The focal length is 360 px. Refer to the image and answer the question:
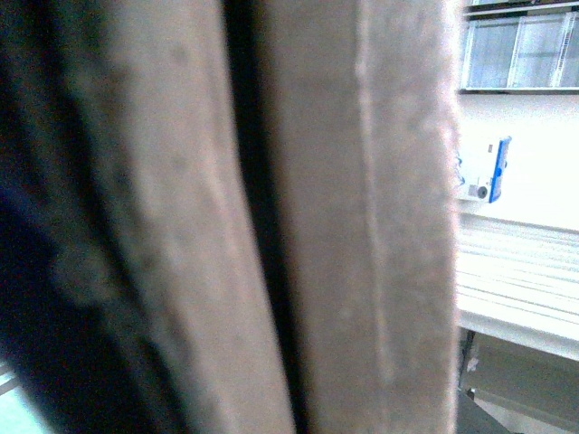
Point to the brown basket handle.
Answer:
(362, 226)

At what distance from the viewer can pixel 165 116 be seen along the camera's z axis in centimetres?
6.0

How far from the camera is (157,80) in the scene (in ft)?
0.192
